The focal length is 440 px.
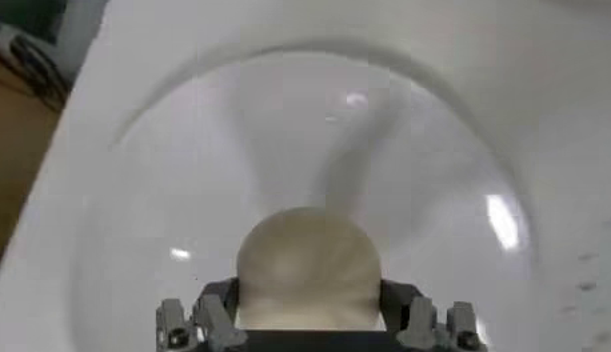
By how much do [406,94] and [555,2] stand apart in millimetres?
143

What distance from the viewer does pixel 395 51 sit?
0.323 m

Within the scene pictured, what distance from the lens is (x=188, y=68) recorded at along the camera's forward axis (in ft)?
1.024

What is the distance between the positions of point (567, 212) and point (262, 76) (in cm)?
24.8

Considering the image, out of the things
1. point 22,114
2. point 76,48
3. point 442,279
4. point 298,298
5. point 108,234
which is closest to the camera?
point 298,298

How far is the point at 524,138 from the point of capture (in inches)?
13.01

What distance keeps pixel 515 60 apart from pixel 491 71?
2.0 cm

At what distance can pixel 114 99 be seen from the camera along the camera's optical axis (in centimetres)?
30.8

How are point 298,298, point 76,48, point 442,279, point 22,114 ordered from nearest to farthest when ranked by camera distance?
point 298,298 → point 442,279 → point 76,48 → point 22,114

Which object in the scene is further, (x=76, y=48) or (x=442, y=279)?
(x=76, y=48)

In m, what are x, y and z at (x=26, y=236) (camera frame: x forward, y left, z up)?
(0.303, 0.201, -0.044)

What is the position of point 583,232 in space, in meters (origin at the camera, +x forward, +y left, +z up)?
(0.334, -0.209, -0.043)

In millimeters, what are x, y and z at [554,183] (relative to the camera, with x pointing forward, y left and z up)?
(332, -186, -6)

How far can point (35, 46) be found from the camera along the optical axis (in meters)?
0.796

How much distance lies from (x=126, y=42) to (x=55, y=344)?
0.224m

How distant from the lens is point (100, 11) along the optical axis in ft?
2.587

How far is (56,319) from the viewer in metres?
0.304

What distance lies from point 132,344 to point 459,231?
9.78 inches

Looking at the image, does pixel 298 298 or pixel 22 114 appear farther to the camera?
pixel 22 114

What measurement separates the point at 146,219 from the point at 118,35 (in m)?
0.133

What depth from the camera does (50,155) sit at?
306mm

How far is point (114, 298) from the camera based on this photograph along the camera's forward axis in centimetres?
29.8

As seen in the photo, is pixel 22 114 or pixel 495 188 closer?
pixel 495 188
